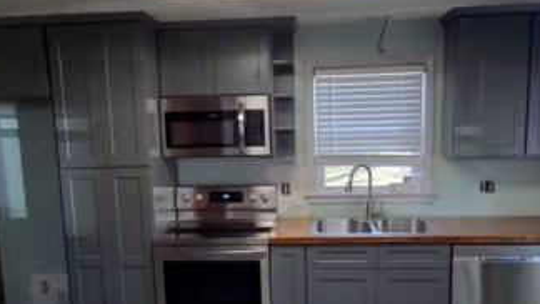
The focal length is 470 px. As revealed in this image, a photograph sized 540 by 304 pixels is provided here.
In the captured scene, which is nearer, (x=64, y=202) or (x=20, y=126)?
(x=64, y=202)

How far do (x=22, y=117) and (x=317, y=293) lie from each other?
8.64ft

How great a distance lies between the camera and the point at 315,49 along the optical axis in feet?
11.8

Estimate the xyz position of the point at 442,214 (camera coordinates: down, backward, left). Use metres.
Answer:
(0.48, -3.53, -1.30)

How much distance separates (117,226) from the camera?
3146mm

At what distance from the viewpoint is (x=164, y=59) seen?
3.32m

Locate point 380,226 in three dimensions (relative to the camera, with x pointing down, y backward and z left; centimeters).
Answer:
(56, -346, -82)

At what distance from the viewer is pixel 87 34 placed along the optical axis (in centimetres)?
312

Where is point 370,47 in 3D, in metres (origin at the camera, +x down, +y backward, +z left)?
(-0.74, -3.55, -0.74)

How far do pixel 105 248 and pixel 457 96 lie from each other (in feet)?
8.42

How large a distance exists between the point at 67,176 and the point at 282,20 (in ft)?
5.75

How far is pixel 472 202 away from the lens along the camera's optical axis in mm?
3509

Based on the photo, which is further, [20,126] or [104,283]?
[20,126]

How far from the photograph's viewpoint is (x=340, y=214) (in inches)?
142

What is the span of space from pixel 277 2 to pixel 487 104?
1524 millimetres

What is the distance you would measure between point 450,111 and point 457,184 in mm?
597

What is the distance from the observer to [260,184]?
11.8 feet

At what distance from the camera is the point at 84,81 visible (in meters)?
3.13

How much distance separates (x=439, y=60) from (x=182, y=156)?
6.43 feet

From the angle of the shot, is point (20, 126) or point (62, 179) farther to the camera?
point (20, 126)

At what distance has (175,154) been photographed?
3321mm
